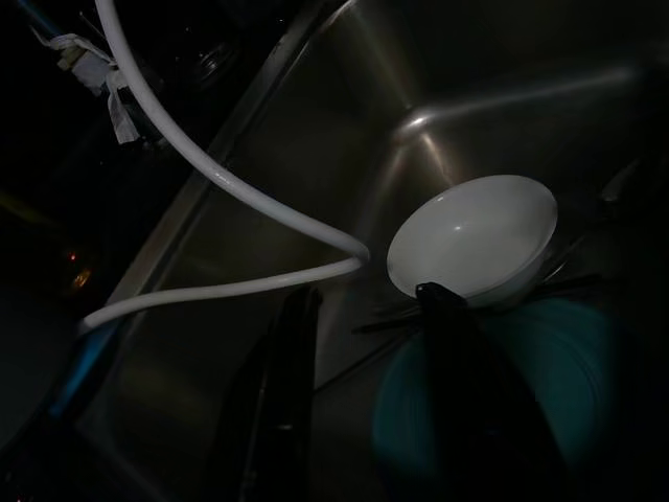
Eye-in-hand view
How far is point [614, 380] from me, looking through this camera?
27.6 cm.
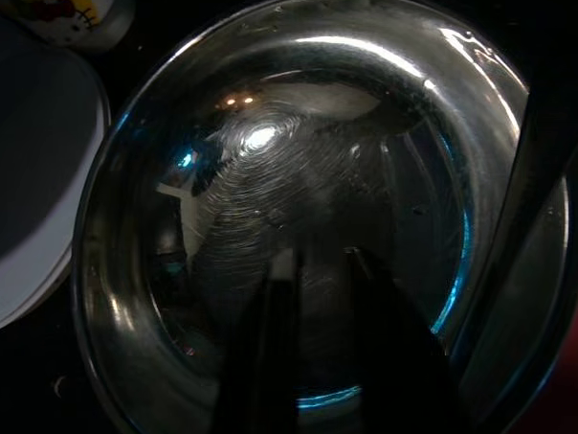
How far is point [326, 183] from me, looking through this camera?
14.9 cm.
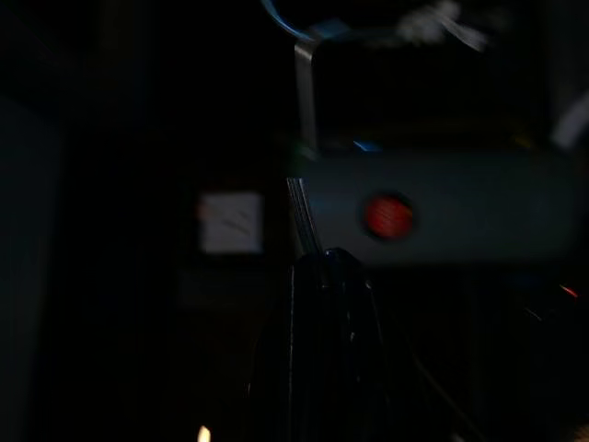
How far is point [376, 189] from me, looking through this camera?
33.6 cm.
